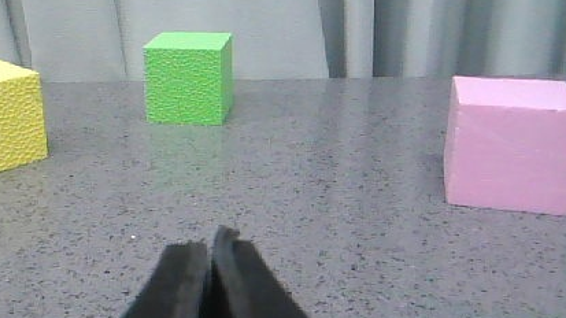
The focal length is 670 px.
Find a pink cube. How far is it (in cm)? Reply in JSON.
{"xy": [515, 129], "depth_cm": 35.5}
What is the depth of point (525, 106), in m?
0.353
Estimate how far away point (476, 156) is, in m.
0.366
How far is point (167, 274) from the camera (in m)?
0.104
